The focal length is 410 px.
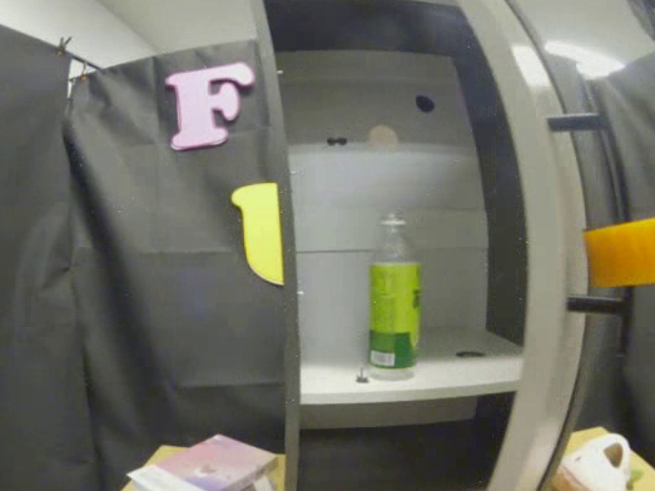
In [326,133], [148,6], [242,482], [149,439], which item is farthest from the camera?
[148,6]

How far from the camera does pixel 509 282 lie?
0.67m

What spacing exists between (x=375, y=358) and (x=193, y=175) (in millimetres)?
851

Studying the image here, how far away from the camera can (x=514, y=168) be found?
24.66 inches

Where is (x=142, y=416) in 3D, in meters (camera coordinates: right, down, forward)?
(-0.515, 0.563, 0.965)

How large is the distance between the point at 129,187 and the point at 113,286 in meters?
0.34

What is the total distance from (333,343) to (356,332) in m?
0.07

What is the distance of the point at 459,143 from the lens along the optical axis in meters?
0.78

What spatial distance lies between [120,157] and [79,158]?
5.16 inches

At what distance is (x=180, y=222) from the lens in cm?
106.3

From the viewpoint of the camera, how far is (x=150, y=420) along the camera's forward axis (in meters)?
0.96

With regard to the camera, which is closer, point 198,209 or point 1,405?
point 1,405

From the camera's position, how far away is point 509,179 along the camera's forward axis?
0.65 m

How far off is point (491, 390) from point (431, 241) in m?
0.38

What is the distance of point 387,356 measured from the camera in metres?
0.49

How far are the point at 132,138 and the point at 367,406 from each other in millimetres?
1071

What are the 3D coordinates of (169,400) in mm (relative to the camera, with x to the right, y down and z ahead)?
(-424, 491, 972)

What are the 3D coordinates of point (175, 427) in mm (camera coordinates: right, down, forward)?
(-407, 590, 967)

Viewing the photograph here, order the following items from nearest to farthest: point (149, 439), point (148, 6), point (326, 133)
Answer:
point (326, 133), point (149, 439), point (148, 6)

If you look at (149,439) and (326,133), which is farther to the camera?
(149,439)

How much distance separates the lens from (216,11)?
2.48 m

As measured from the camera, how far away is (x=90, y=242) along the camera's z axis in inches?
39.40

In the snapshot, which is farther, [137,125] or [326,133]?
[137,125]
